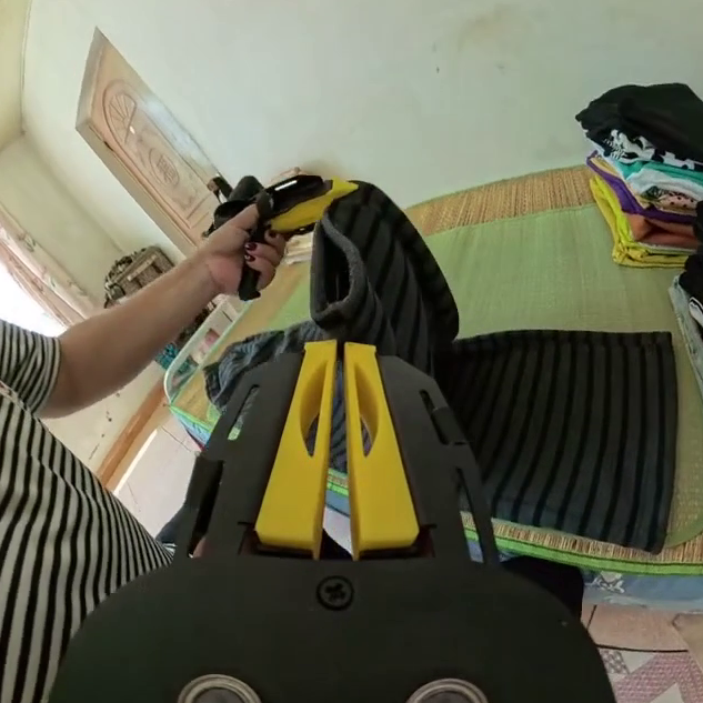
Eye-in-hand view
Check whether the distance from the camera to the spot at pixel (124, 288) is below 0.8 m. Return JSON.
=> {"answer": false}
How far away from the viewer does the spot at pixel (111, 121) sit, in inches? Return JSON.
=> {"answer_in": 53.8}
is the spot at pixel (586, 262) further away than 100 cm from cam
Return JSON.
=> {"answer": false}
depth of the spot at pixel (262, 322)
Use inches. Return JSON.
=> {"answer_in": 45.1}
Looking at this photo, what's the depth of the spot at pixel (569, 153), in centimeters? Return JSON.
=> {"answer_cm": 71.3}
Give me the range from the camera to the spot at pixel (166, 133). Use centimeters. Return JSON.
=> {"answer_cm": 129.9}
